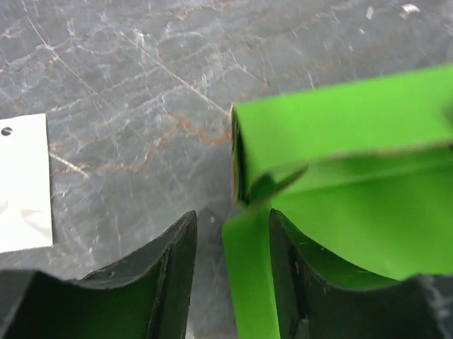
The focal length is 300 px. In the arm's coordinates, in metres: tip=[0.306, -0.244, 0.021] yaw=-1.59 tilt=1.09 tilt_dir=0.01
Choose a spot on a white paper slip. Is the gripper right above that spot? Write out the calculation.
White paper slip: pixel (20, 208)
Where the gripper would land: (233, 221)
Gap right in the image ≈ -0.120 m
Gap up in the image ≈ 0.009 m
Image right, in the arm's axes = (cos(yaw), sin(yaw)) = (cos(-1.59), sin(-1.59)) = (-0.019, -1.000)
Image up, in the arm's axes = (-sin(yaw), cos(yaw)) = (1.000, -0.019)
Move = gap right × image right + gap up × image up = -0.120 × (-0.019, -1.000) + 0.009 × (1.000, -0.019) = (0.011, 0.120) m
Goal = tip + move = (0.306, -0.244) + (0.011, 0.120) = (0.317, -0.124) m
Distance to move = √(0.011² + 0.120²) = 0.121 m
Lined up (within 0.02 m)? 0.121 ≥ 0.02, so no
